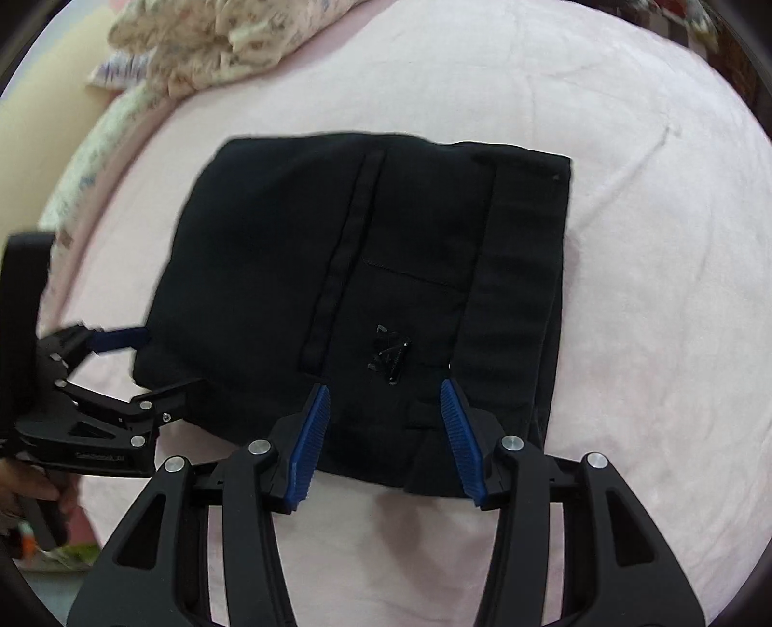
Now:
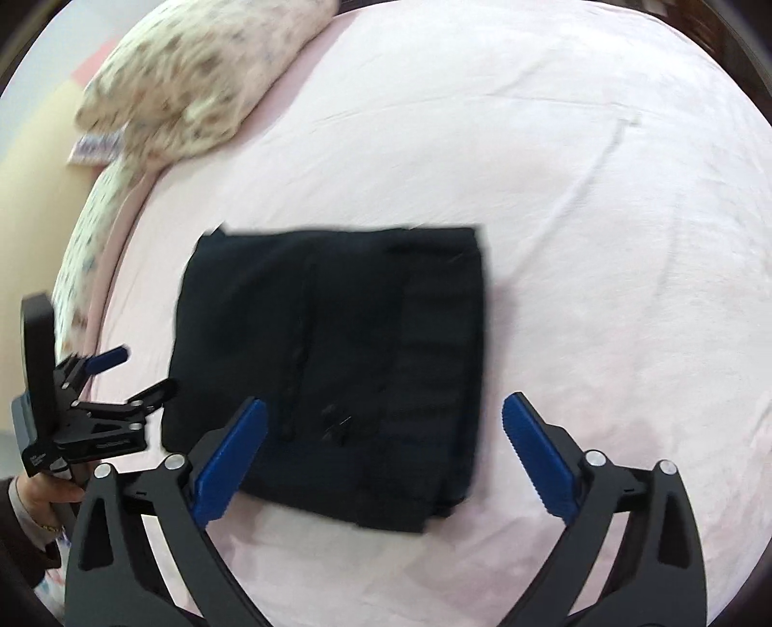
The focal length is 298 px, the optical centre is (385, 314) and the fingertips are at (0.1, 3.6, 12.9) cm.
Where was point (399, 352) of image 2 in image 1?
[482, 267]
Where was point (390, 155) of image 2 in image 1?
[448, 101]
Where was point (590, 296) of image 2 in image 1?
[642, 262]
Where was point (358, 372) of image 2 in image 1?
[422, 287]
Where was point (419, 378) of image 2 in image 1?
[500, 301]
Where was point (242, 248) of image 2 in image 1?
[280, 147]
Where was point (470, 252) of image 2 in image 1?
[564, 178]
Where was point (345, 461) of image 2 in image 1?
[397, 399]
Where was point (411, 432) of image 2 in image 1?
[490, 365]
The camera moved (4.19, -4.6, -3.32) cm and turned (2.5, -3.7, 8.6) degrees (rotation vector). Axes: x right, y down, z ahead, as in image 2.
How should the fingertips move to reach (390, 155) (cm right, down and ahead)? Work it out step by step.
In image 1: (448, 101)
Lens distortion: too large to triangulate
Estimated depth ≈ 27.5 cm
Right of the camera ≈ 0.4 cm
Down from the camera ≈ -16.4 cm
From the fingertips = (right, down, depth) - fingertips = (0.4, -16.4, 27.5) - (0.1, 3.6, 12.9) = (0.3, -20.0, 14.6) cm
Between the fingers? no
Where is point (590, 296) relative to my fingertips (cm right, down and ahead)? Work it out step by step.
In image 1: (642, 262)
Lens distortion: too large to triangulate
Estimated depth ≈ 17.4 cm
Right of the camera ≈ 14.5 cm
Down from the camera ≈ -1.3 cm
From the fingertips = (right, down, depth) - fingertips = (14.5, -1.3, 17.4) - (0.1, 3.6, 12.9) = (14.4, -4.9, 4.5) cm
Between the fingers? no
